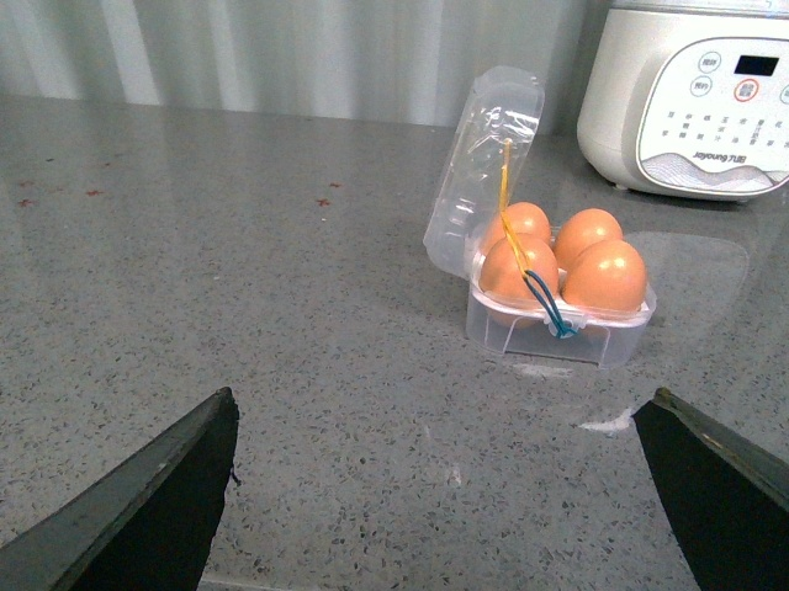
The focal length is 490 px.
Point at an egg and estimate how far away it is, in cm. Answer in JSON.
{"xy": [607, 276], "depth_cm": 25.1}
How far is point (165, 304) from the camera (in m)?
0.30
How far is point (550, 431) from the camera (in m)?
0.23
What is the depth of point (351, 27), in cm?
69.4
